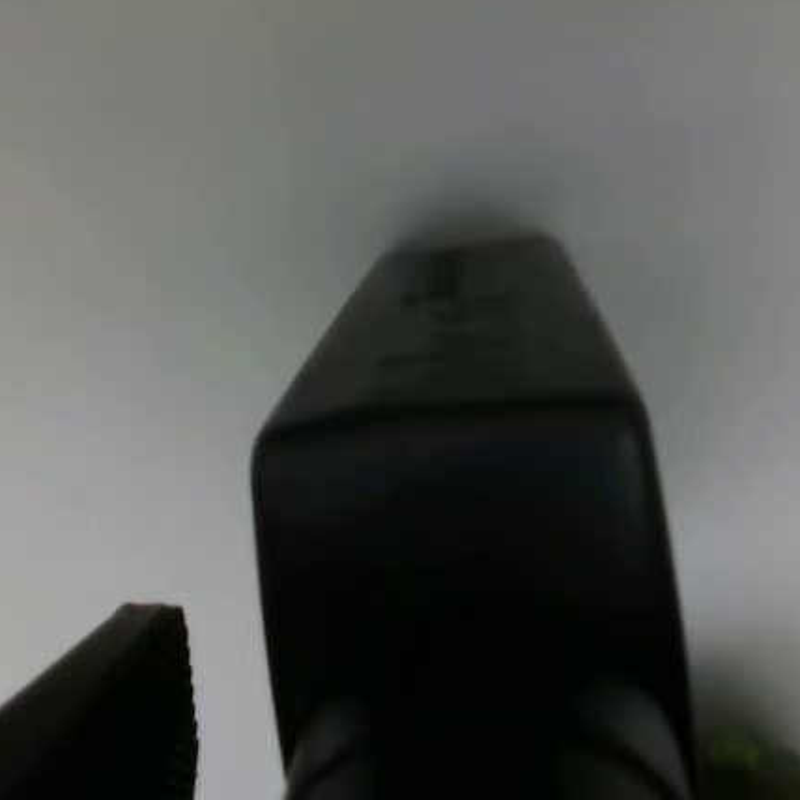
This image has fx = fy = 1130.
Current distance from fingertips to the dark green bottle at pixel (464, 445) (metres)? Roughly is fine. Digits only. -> 0.04
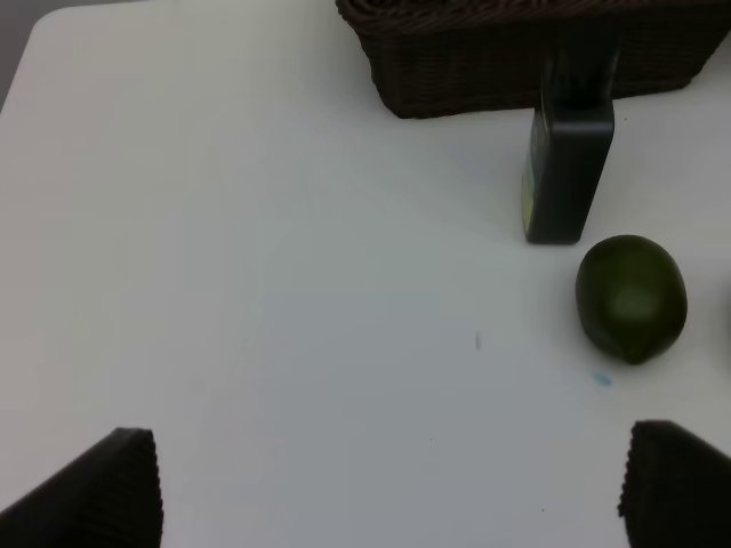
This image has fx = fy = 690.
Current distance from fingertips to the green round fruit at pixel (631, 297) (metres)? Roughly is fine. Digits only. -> 0.28
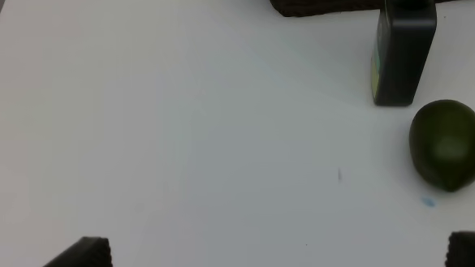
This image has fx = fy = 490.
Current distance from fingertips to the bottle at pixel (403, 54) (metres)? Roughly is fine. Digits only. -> 0.30
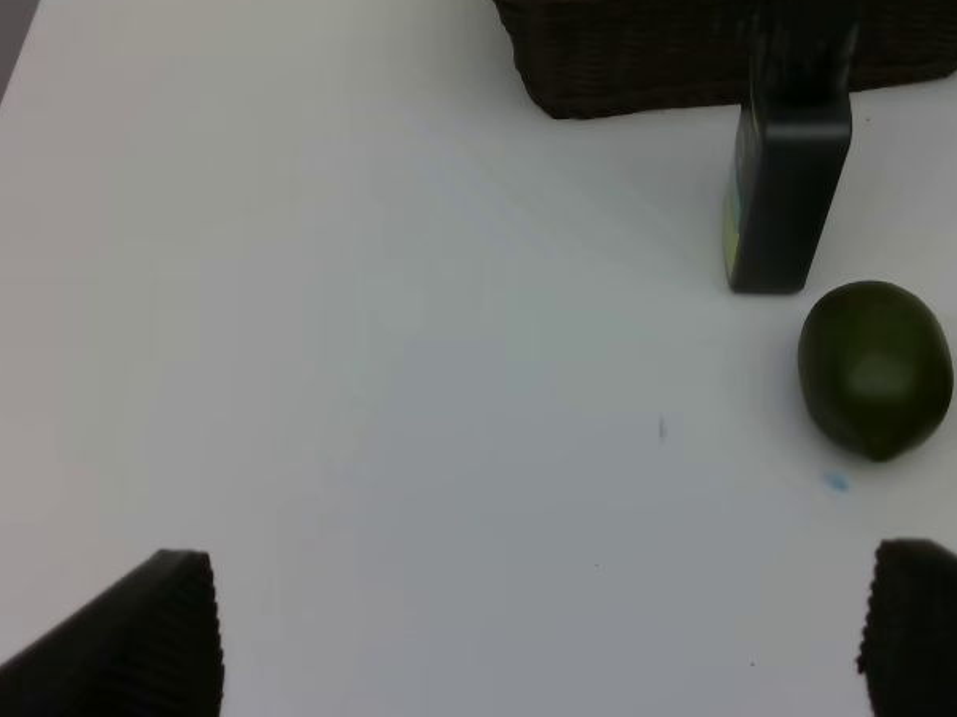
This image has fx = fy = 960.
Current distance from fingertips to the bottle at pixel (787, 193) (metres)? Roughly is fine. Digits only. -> 0.30
